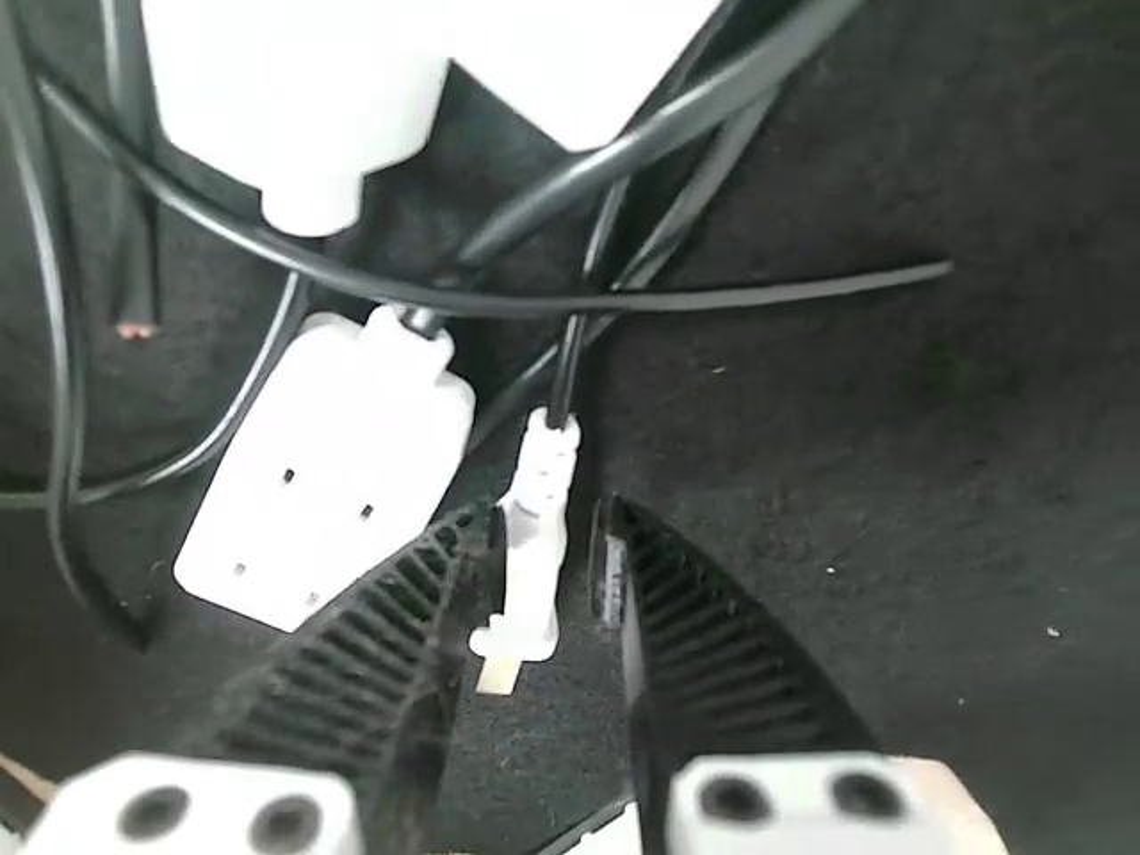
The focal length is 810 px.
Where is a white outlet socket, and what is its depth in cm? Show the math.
Position in the image: (330, 464)
Endpoints: (243, 425), (427, 518)
Span in pixels = √((427 − 243)² + (518 − 425)²) = 206 px
Physical span ≈ 2.9 cm
Depth = focal length × physical span / span in pixels = 810 × 2.9 / 206 = 11.4 cm
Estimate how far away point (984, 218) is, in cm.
11.2
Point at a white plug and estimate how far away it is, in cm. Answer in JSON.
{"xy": [537, 478], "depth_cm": 11.8}
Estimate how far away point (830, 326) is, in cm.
12.1
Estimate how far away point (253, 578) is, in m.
0.125
